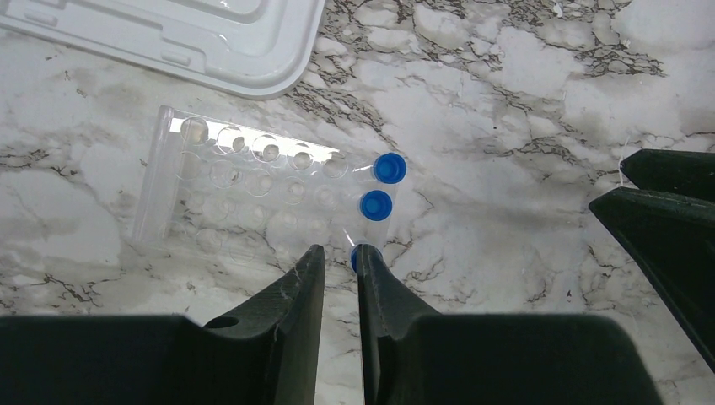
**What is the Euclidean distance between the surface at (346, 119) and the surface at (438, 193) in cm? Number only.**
7.7

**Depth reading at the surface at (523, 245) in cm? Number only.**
25.0

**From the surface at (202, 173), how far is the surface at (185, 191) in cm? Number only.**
1.5

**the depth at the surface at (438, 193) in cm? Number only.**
24.2

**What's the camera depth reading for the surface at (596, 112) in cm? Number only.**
25.2

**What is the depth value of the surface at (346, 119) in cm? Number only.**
23.3

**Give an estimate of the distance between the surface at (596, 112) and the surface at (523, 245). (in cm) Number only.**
10.6

